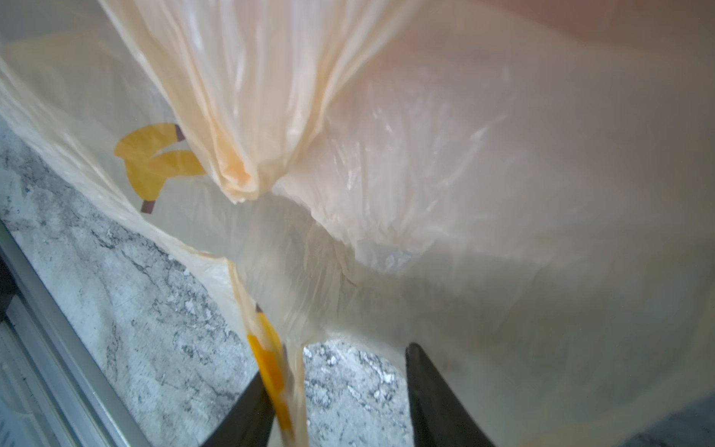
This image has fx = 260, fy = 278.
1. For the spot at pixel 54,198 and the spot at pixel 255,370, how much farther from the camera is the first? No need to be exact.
About 6 cm
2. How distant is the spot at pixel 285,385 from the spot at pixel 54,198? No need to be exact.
About 30 cm
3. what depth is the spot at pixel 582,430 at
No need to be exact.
About 11 cm
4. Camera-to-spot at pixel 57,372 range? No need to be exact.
About 21 cm
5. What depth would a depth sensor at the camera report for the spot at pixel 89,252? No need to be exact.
About 21 cm
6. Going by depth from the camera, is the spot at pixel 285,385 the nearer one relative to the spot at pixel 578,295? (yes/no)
Yes
